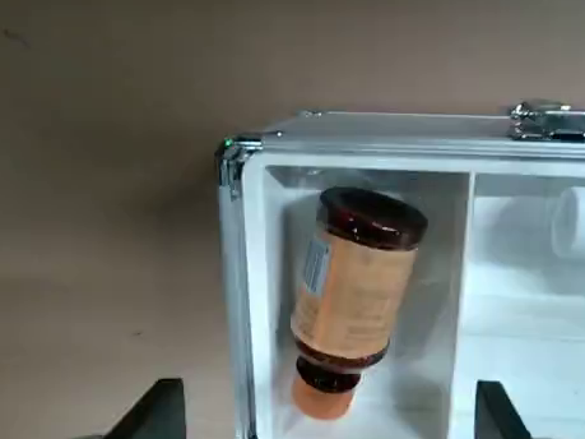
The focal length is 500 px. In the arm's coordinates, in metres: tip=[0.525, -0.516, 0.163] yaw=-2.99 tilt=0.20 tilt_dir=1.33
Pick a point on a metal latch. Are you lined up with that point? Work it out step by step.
Metal latch: at (539, 119)
Spot straight below the gripper: (347, 325)
Offset right in the picture ≈ 0.068 m
Offset up in the picture ≈ 0.079 m
Picture right, in the arm's axes = (cos(yaw), sin(yaw)) = (cos(-2.99), sin(-2.99)) = (-0.989, -0.151)
Picture up, in the arm's axes = (-sin(yaw), cos(yaw)) = (0.151, -0.989)
Move = offset right × picture right + offset up × picture up = 0.068 × (-0.989, -0.151) + 0.079 × (0.151, -0.989) = (-0.055, -0.088) m
New position = tip + move = (0.525, -0.516) + (-0.055, -0.088) = (0.470, -0.604) m
Length of the move = √((-0.055)² + (-0.088)²) = 0.104 m
Lined up (within 0.02 m)? 0.104 ≥ 0.02, so no
